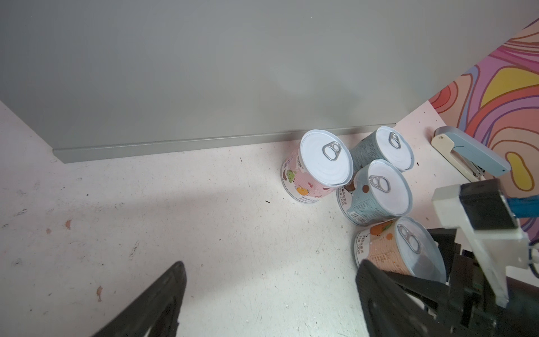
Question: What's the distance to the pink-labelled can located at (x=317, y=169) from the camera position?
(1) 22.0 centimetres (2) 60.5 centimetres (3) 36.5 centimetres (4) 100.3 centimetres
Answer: (1)

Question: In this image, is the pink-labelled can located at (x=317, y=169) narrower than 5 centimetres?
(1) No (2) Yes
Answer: (1)

